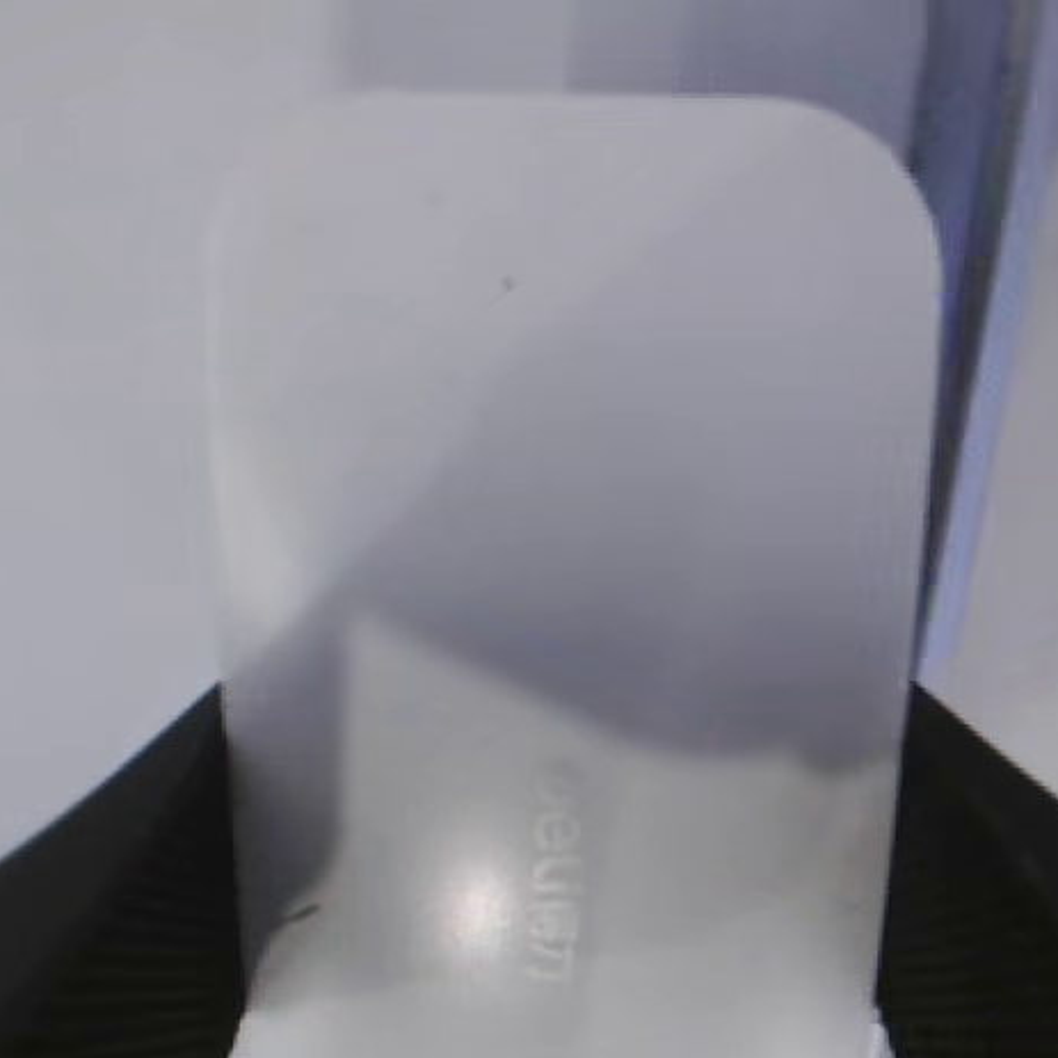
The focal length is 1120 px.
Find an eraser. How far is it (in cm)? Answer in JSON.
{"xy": [563, 526], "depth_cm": 9.4}
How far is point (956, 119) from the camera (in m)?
0.152
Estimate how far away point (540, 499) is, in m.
0.094
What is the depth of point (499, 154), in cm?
8.8
